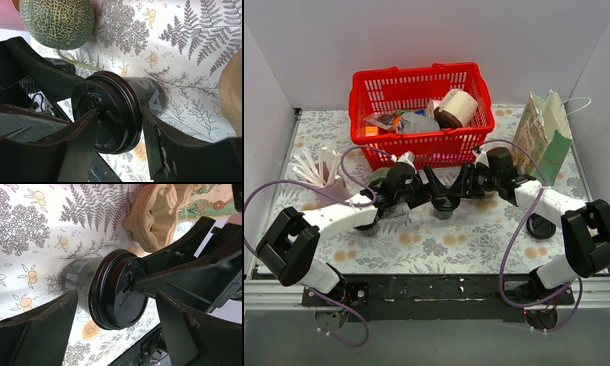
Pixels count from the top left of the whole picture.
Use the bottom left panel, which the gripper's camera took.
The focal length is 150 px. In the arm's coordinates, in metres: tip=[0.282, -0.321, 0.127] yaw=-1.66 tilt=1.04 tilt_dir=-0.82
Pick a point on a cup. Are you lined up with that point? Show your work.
Cup: at (77, 275)
Spot straight below the gripper: (116, 294)
Offset right in the image ≈ -0.002 m
Offset up in the image ≈ 0.012 m
Image right, in the arm's axes = (cos(yaw), sin(yaw)) = (cos(-1.66), sin(-1.66)) = (-0.089, -0.996)
Image up, in the arm's axes = (-sin(yaw), cos(yaw)) = (0.996, -0.089)
Move = offset right · image right + offset up · image up = -0.002 · (-0.089, -0.996) + 0.012 · (0.996, -0.089) = (0.012, 0.001) m
Target = tip + move = (0.282, -0.321) + (0.012, 0.001) = (0.294, -0.320) m
Distance to move = √(0.012² + 0.001²) = 0.012 m
Lined up (within 0.02 m)? 0.012 < 0.02, so yes
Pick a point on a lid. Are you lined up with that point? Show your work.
Lid: at (117, 305)
Spot straight below the gripper: (116, 294)
Offset right in the image ≈ -0.002 m
Offset up in the image ≈ -0.010 m
Image right, in the arm's axes = (cos(yaw), sin(yaw)) = (cos(-1.66), sin(-1.66)) = (-0.089, -0.996)
Image up, in the arm's axes = (-sin(yaw), cos(yaw)) = (0.996, -0.089)
Move = offset right · image right + offset up · image up = -0.002 · (-0.089, -0.996) + (-0.010) · (0.996, -0.089) = (-0.010, 0.003) m
Target = tip + move = (0.282, -0.321) + (-0.010, 0.003) = (0.272, -0.318) m
Distance to move = √((-0.010)² + 0.003²) = 0.010 m
Lined up (within 0.02 m)? 0.010 < 0.02, so yes
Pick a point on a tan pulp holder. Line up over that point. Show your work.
Tan pulp holder: at (155, 216)
Spot straight below the gripper: (116, 294)
Offset right in the image ≈ 0.181 m
Offset up in the image ≈ 0.111 m
Image right, in the arm's axes = (cos(yaw), sin(yaw)) = (cos(-1.66), sin(-1.66)) = (-0.089, -0.996)
Image up, in the arm's axes = (-sin(yaw), cos(yaw)) = (0.996, -0.089)
Move = offset right · image right + offset up · image up = 0.181 · (-0.089, -0.996) + 0.111 · (0.996, -0.089) = (0.094, -0.190) m
Target = tip + move = (0.282, -0.321) + (0.094, -0.190) = (0.376, -0.511) m
Distance to move = √(0.094² + (-0.190)²) = 0.212 m
Lined up already (within 0.02 m)? 0.212 ≥ 0.02, so no
